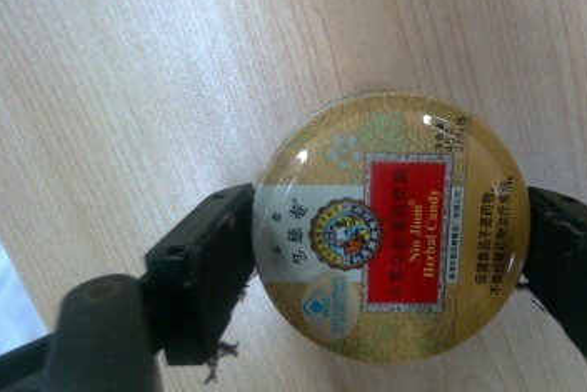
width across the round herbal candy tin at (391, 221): 2 in.
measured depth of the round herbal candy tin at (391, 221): 3 in.
